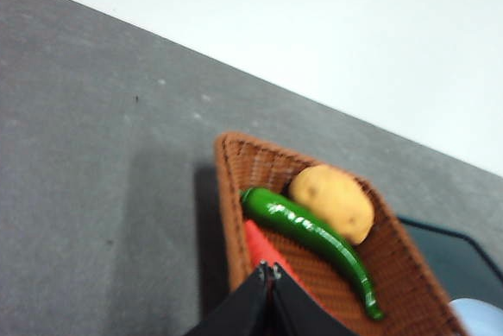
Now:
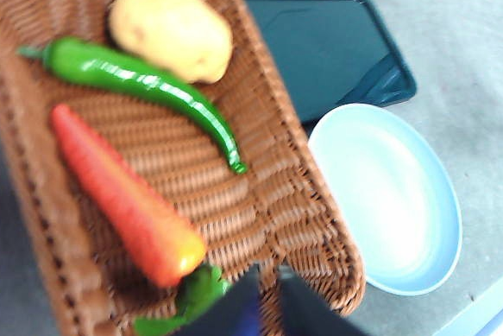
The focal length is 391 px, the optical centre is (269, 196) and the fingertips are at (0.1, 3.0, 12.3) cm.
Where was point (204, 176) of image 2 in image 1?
[343, 312]
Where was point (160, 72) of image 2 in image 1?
[320, 221]
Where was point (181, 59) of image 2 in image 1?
[338, 215]
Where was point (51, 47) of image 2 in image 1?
[251, 189]
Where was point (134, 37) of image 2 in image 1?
[307, 194]
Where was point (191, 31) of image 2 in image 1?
[349, 197]
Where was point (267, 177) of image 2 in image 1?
[405, 326]
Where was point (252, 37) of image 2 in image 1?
[390, 216]
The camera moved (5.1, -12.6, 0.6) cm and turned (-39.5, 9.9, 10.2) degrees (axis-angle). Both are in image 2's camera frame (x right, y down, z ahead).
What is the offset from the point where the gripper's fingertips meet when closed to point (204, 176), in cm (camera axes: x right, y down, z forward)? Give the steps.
Match in image 1: (343, 312)
Lens distortion: small
Without the rotation = (343, 312) rotated by (39.5, -9.9, -10.2) degrees = (268, 22)
Shift in y = 22 - 176 = -154 px
Pixels from centre = 22 - 196 = -174 px
Depth = (focal length × move down - pixels from centre × move ahead) / shift = (391 × (-12.6) - (-174) × 0.6) / (-154) = (-4926.6 - (-104.4)) / (-154) = -4822.2 / (-154) = 31.3 cm
Right of the camera = (x - centre x) × depth / focal length = (204 - 269) × 31.3 / 391 = -5.2 cm
Down from the camera = (y - centre y) × depth / focal length = (176 - 196) × 31.3 / 391 = -1.6 cm
From the fingertips = (right, down, depth) - fingertips = (-5.2, -1.6, 31.3) - (0.1, 3.0, 12.3) = (-5.3, -4.6, 19.0) cm
Between the fingers? no
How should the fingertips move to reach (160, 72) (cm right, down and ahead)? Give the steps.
Match in image 1: (320, 221)
Lens distortion: small
Without the rotation = (320, 221) rotated by (39.5, -9.9, -10.2) degrees = (229, -90)
Shift in y = -90 - 72 = -162 px
Pixels from centre = -90 - 196 = -286 px
Depth = (focal length × move down - pixels from centre × move ahead) / shift = (391 × (-12.6) - (-286) × 0.6) / (-162) = (-4926.6 - (-171.6)) / (-162) = -4755 / (-162) = 29.4 cm
Right of the camera = (x - centre x) × depth / focal length = (160 - 269) × 29.4 / 391 = -8.2 cm
Down from the camera = (y - centre y) × depth / focal length = (72 - 196) × 29.4 / 391 = -9.3 cm
From the fingertips = (right, down, depth) - fingertips = (-8.2, -9.3, 29.4) - (0.1, 3.0, 12.3) = (-8.3, -12.3, 17.1) cm
Between the fingers? no
